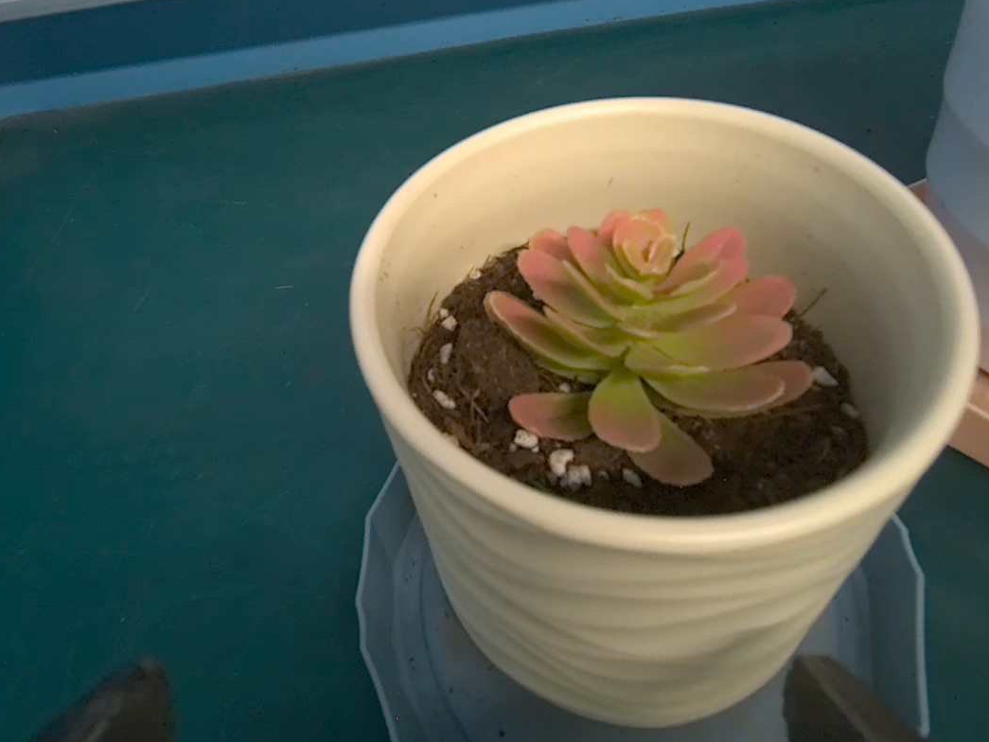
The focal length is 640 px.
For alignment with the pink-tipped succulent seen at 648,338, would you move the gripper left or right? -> Hmm, right.
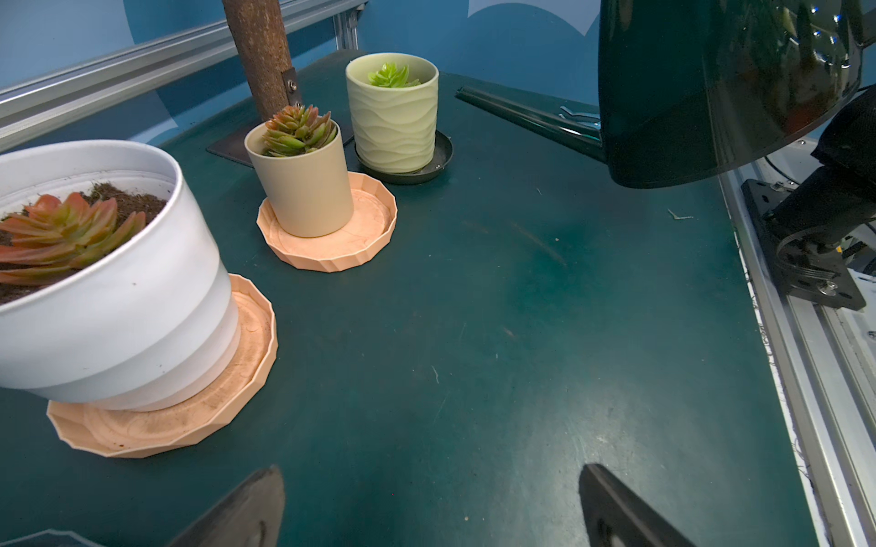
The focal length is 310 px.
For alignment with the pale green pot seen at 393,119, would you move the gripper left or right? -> Hmm, left.
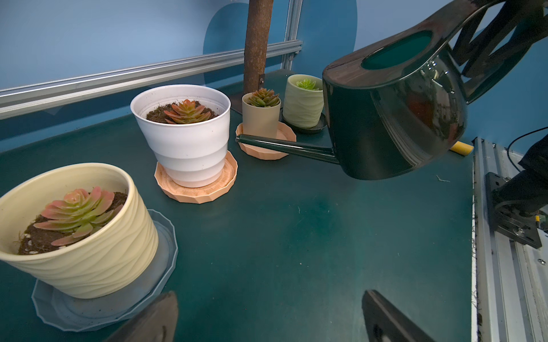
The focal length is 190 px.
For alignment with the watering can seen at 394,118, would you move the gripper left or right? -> Hmm, right.
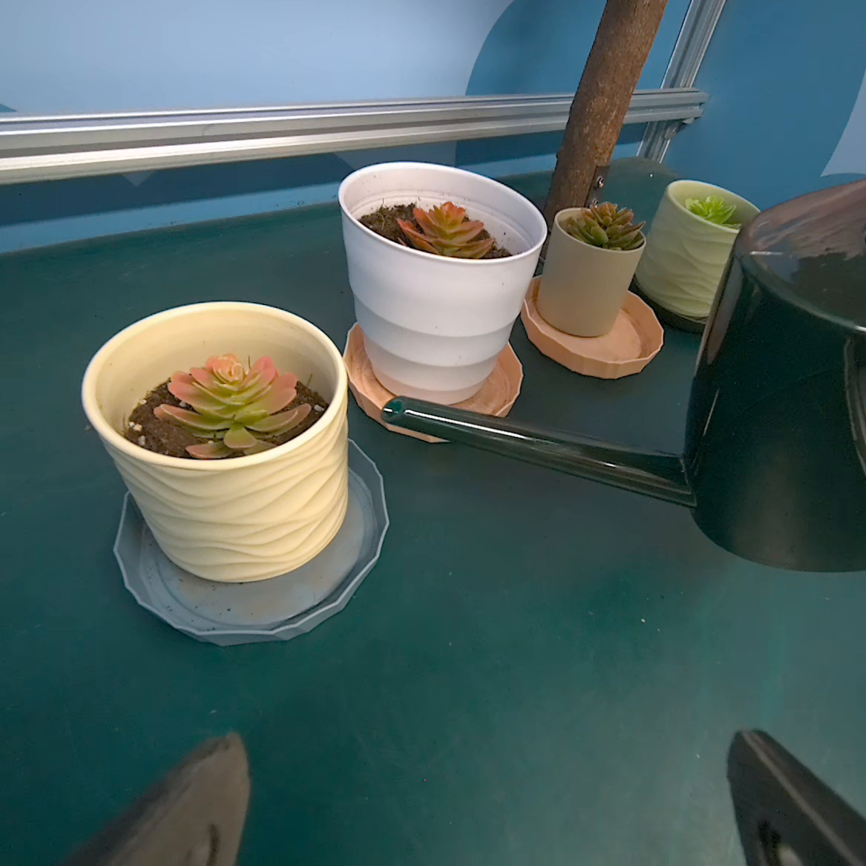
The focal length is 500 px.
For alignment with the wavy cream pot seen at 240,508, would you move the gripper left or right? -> Hmm, left.
